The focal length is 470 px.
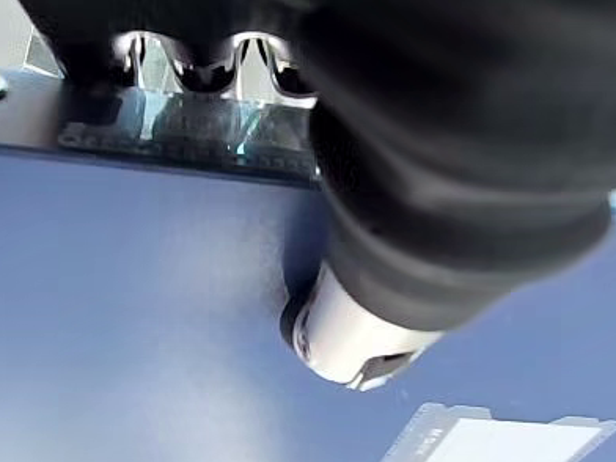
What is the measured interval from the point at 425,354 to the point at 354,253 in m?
0.063

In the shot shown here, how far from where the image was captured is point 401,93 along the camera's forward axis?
0.058 m

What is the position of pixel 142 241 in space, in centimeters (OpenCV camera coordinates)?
(-3.4, 0.2, 9.7)

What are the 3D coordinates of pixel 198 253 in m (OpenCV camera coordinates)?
(-0.023, 0.005, 0.100)

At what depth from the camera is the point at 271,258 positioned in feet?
0.339

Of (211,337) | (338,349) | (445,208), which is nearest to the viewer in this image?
(445,208)

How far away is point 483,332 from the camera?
0.122 m

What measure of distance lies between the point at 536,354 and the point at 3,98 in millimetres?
141

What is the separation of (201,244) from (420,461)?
113mm

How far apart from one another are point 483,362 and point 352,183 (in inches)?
3.33

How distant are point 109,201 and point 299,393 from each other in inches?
2.98

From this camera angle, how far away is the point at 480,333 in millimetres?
122

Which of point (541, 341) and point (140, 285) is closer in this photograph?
point (140, 285)

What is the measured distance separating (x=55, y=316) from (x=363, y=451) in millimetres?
106

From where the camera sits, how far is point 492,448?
156 mm

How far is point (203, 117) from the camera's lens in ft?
0.339

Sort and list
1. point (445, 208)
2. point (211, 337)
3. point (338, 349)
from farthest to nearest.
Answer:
point (211, 337), point (338, 349), point (445, 208)

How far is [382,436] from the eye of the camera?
0.487ft

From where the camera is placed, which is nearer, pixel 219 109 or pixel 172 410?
pixel 219 109

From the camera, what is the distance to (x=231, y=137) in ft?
0.329

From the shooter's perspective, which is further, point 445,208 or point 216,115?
point 216,115

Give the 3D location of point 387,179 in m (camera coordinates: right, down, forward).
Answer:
(0.010, -0.007, 0.065)

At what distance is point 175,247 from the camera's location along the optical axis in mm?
99
